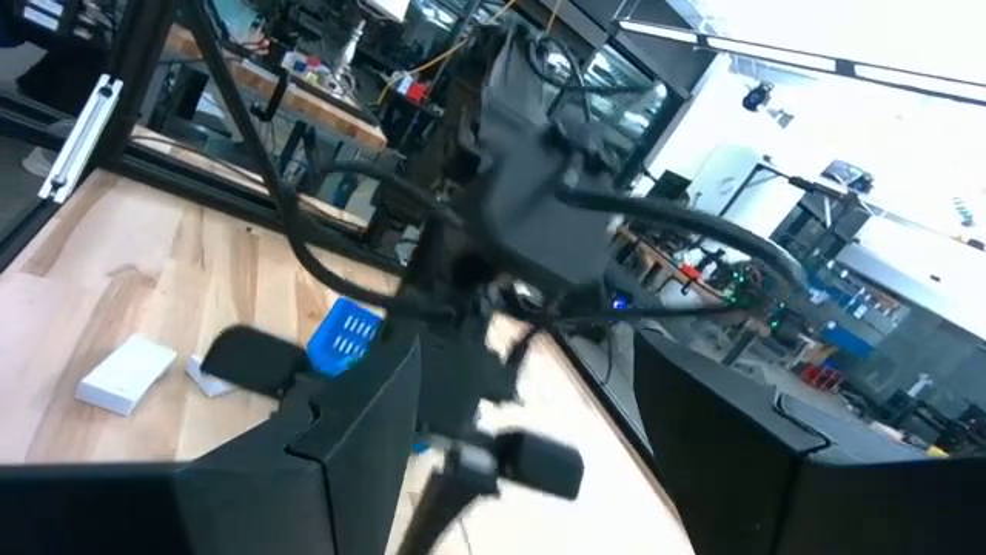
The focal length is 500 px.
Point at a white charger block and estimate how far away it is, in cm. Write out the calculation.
Position in the image: (114, 386)
Edge pixels: (98, 405), (151, 341)
Apparent size = sqrt((151 - 98)^2 + (405 - 341)^2) = 83 px
True size: about 5.9 cm
Distance = focal length * true size / apparent size = 500 * 5.9 / 83 = 35.5 cm
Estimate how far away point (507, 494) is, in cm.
49.1
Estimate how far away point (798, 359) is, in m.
4.360
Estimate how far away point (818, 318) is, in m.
4.339
